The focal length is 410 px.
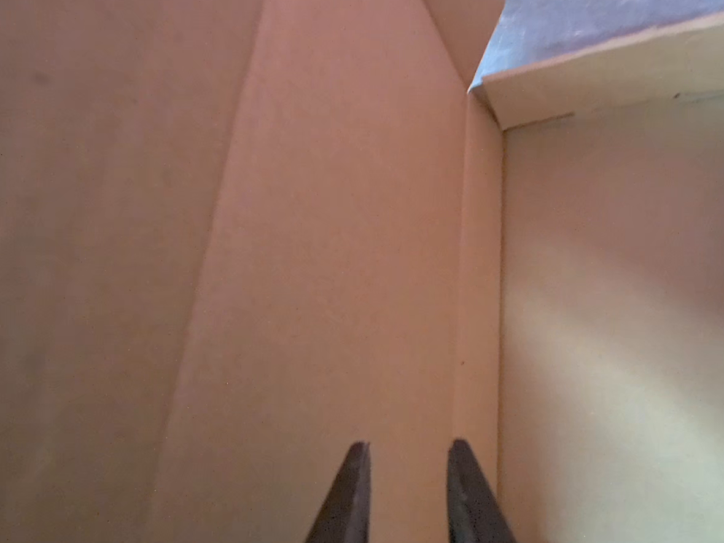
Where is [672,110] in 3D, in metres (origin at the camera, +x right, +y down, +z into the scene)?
(0.185, -0.089, 0.222)

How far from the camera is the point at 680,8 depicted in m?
0.234

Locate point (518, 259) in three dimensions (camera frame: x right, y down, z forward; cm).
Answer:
(10.1, -0.8, 25.7)

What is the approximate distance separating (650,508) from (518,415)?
7.2 centimetres

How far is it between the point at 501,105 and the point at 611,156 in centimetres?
7.6

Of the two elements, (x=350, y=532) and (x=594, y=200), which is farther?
(x=594, y=200)

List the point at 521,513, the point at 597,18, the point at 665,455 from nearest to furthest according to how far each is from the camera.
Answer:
the point at 665,455, the point at 521,513, the point at 597,18

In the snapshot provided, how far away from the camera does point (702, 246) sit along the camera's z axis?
0.201 meters

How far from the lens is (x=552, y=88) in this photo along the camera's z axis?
0.243 meters

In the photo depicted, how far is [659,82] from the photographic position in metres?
0.218

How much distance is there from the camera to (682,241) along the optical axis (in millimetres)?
206

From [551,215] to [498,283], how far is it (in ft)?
0.174

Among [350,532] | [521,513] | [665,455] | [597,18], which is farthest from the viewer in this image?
[597,18]

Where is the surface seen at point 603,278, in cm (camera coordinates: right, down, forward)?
(13.9, 0.4, 22.6)

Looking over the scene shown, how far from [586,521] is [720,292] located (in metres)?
0.130

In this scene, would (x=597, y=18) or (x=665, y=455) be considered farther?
(x=597, y=18)

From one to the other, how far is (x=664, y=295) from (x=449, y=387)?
0.124 metres

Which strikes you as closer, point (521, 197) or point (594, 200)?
point (594, 200)

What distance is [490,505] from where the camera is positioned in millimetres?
75

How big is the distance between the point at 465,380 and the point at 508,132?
164mm

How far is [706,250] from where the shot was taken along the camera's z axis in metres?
0.200

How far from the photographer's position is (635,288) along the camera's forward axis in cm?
21.6

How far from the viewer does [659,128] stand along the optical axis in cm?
22.4
